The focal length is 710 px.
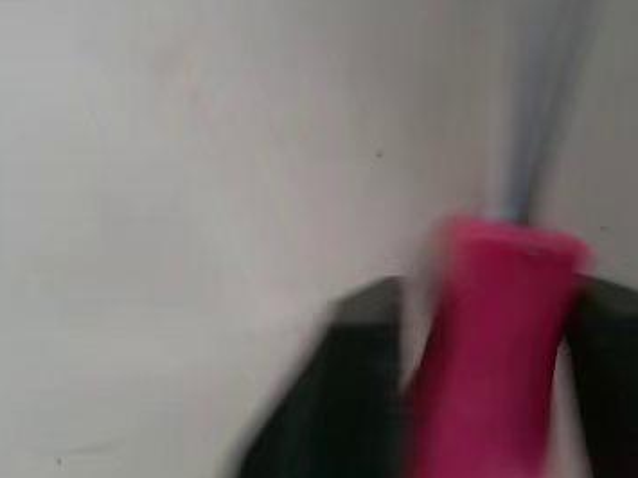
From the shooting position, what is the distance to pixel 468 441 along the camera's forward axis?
0.087m

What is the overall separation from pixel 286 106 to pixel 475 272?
1.43 inches

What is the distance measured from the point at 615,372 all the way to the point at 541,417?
0.69 inches

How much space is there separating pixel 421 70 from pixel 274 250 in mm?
33

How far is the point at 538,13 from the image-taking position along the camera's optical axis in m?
0.088

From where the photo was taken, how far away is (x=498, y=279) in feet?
0.280

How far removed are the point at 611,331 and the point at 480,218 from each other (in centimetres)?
2.6

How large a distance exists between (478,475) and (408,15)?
2.40 inches

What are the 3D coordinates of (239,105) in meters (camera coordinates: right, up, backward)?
(-0.011, 0.019, -0.103)

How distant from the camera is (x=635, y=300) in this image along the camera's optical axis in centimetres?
8.2

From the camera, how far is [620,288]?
8.5cm

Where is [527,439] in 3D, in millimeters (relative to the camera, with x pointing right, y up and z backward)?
(26, -25, -87)

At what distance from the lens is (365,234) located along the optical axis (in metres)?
0.101

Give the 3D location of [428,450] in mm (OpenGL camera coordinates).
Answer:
(14, -27, -88)

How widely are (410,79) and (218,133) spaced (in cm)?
2.9

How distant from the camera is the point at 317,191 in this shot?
102 mm

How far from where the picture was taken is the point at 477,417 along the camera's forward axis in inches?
3.41

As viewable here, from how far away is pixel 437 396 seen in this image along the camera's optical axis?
0.087m
